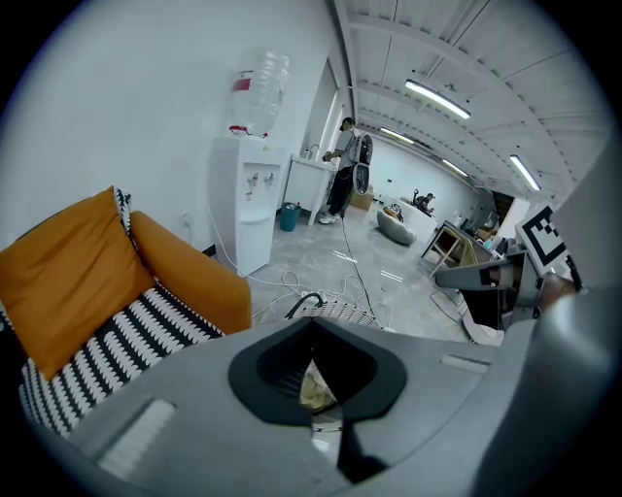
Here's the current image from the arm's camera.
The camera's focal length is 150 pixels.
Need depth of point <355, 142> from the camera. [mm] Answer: ~1690 mm
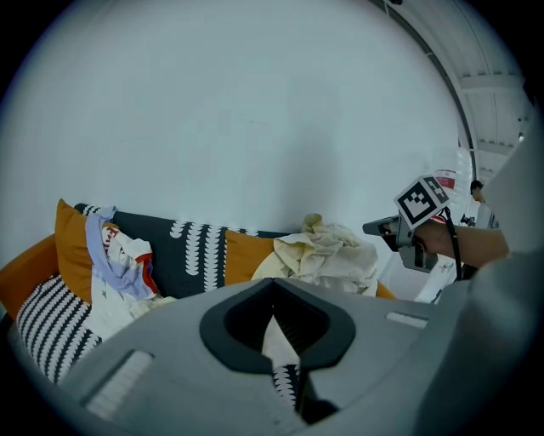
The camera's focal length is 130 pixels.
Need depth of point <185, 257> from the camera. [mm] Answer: ~378 mm
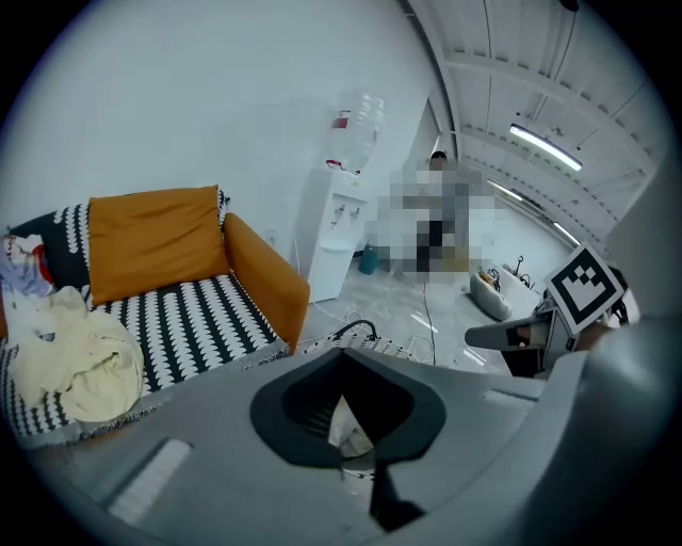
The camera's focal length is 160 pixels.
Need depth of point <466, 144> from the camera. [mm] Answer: ~2575 mm
